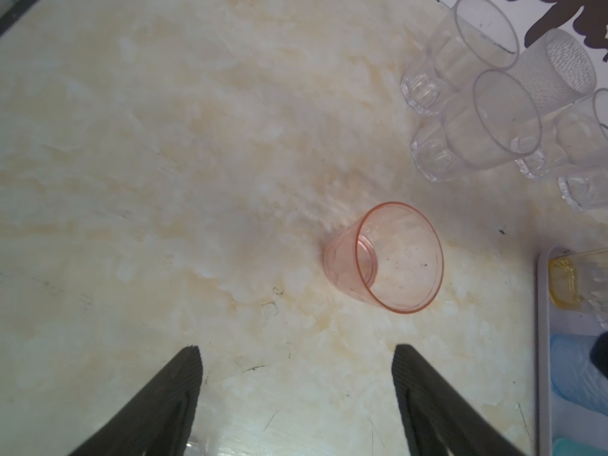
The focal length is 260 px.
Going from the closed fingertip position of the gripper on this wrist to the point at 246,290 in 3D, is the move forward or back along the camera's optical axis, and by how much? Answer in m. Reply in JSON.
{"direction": "forward", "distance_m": 0.124}

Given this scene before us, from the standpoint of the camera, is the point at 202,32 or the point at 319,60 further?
the point at 319,60

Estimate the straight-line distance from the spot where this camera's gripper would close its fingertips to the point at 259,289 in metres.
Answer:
0.132

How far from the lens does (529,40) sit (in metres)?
0.432

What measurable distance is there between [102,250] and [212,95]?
160 millimetres

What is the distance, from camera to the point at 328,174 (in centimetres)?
26.7

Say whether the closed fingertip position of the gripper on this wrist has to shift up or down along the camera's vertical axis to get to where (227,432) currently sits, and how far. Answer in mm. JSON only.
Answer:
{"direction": "down", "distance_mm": 97}

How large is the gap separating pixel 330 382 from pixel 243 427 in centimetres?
7.7

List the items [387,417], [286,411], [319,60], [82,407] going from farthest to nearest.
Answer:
1. [319,60]
2. [387,417]
3. [286,411]
4. [82,407]

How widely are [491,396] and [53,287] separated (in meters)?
0.406

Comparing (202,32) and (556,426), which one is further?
(556,426)

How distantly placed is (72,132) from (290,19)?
251 millimetres

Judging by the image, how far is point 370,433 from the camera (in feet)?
0.762

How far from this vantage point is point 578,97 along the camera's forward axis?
274 millimetres

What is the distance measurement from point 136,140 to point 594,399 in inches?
19.17

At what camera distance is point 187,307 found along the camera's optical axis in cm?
20.3

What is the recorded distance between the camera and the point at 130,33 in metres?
0.227

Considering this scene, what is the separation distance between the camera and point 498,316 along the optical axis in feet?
0.997

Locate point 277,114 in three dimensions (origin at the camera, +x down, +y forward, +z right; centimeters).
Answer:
(-11.1, 26.1, -2.8)

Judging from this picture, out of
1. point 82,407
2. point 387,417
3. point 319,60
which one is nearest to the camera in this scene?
point 82,407

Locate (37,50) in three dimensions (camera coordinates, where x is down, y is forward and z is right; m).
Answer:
(-0.139, 0.200, -0.224)

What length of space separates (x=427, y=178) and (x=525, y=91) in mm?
114

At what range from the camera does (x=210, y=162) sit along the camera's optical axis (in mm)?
230

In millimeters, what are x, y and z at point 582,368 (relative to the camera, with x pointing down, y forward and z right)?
(132, 273, 279)

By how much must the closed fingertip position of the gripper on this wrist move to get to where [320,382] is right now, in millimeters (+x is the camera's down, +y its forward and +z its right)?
(77, 130, 18)

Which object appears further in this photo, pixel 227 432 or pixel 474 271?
pixel 474 271

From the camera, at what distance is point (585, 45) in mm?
421
